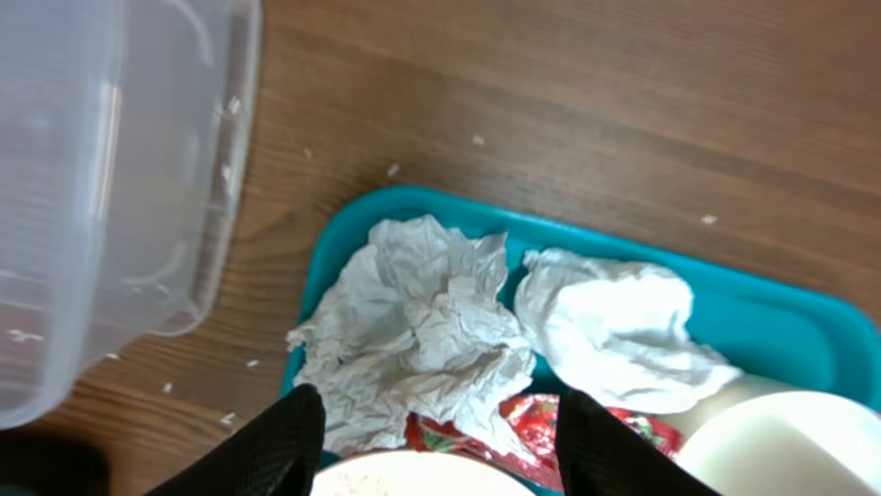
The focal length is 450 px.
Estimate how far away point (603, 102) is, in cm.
22.8
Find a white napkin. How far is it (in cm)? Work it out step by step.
Location: (600, 309)
Endpoints: (617, 406), (639, 263)
Span in the image = sqrt((639 - 617)**2 + (406 - 263)**2) = 145 px
Actual span ~ 6.6 cm
Distance from the camera = focal length * actual span / span in the image = 450 * 6.6 / 145 = 20.5 cm
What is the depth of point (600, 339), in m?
0.201
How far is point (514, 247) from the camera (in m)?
0.234
